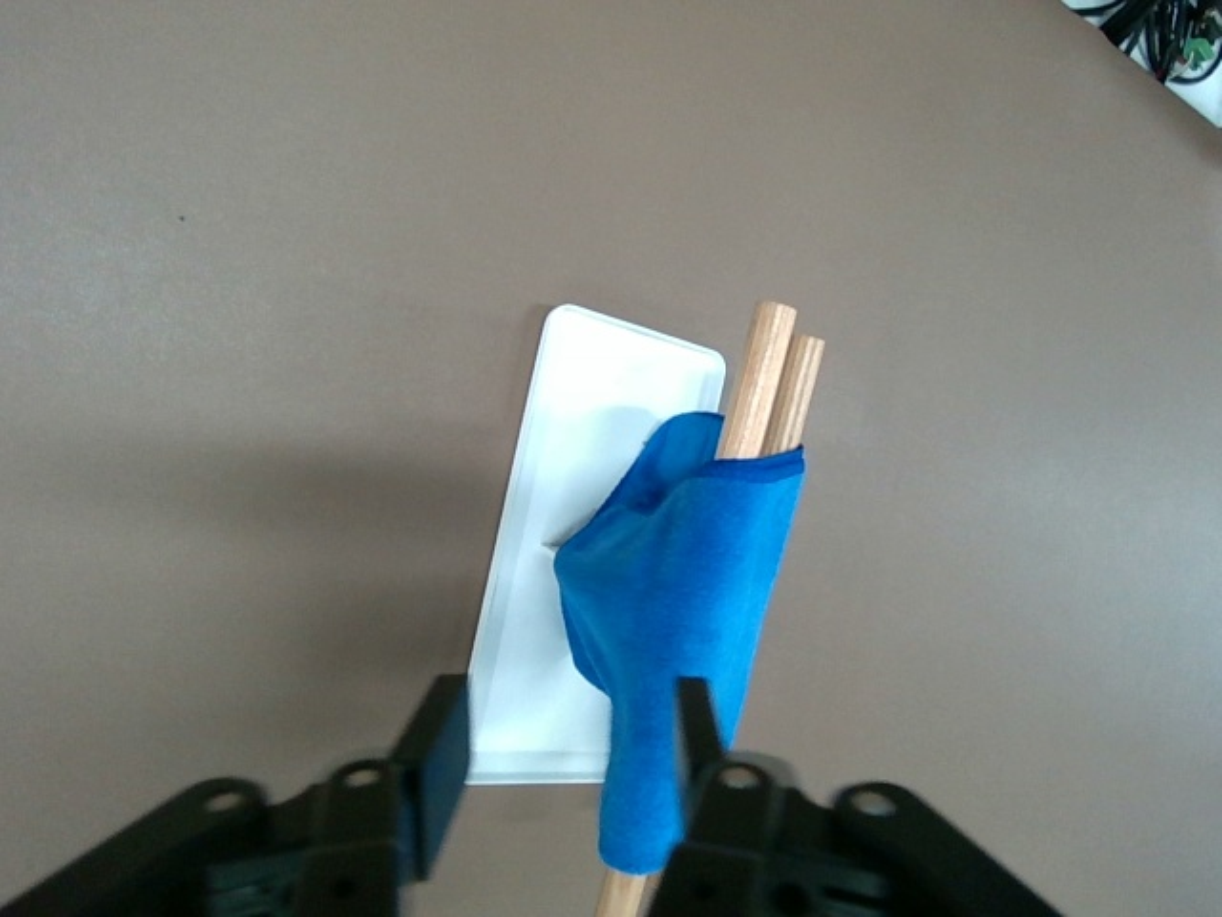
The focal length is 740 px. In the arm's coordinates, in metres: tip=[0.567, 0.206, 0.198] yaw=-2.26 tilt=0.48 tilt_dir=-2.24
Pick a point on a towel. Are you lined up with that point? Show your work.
Towel: pixel (669, 577)
Going straight down, the gripper lands at: (395, 573)
Error right in the image ≈ 0.077 m
Error up in the image ≈ 0.013 m
Image right, in the arm's axes = (cos(yaw), sin(yaw)) = (cos(-2.26), sin(-2.26)) = (-0.636, -0.772)
Image up, in the arm's axes = (-sin(yaw), cos(yaw)) = (0.772, -0.636)
Move = error right × image right + error up × image up = 0.077 × (-0.636, -0.772) + 0.013 × (0.772, -0.636) = (-0.039, -0.068) m
Goal = tip + move = (0.567, 0.206) + (-0.039, -0.068) = (0.528, 0.138) m
Length of the move = √((-0.039)² + (-0.068)²) = 0.078 m
Lined up (within 0.02 m)? 0.078 ≥ 0.02, so no
